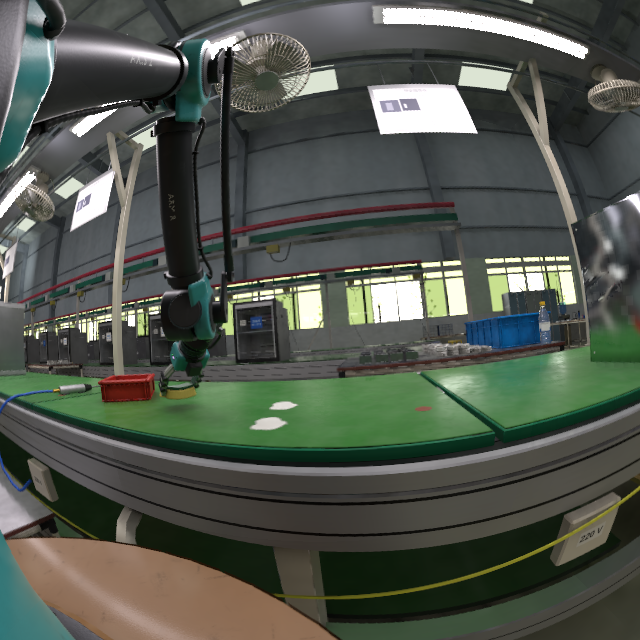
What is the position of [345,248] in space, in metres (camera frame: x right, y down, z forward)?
(0.750, -2.103, 8.103)

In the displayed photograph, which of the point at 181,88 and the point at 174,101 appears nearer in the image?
the point at 181,88

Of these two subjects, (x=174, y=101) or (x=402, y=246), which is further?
(x=402, y=246)

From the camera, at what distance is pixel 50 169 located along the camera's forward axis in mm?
1309

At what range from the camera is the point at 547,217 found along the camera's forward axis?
694.9cm

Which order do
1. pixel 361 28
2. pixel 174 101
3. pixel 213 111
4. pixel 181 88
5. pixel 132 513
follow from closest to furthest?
pixel 181 88 < pixel 174 101 < pixel 132 513 < pixel 361 28 < pixel 213 111

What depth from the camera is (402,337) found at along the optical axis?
301.47 inches

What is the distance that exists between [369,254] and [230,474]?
8074mm

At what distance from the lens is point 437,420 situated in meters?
0.436

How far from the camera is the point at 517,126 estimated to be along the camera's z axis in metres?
7.219

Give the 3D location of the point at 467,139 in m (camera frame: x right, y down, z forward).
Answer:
(5.203, -6.367, 7.585)

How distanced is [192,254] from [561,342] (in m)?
1.595

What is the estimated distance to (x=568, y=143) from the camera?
674.1 centimetres

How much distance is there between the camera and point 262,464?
37.8 cm

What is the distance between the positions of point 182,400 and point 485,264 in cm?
864.6

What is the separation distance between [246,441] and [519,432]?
0.428 m

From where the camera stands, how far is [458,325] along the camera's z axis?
7.387 metres

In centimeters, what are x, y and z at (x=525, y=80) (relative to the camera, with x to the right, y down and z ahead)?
(738.1, -860.2, 551.7)

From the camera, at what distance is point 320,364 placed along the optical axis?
7.858ft

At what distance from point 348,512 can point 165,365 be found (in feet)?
10.002

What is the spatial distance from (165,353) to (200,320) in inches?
128.70

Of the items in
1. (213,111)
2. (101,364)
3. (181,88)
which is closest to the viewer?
(181,88)

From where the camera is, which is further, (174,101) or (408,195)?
(408,195)
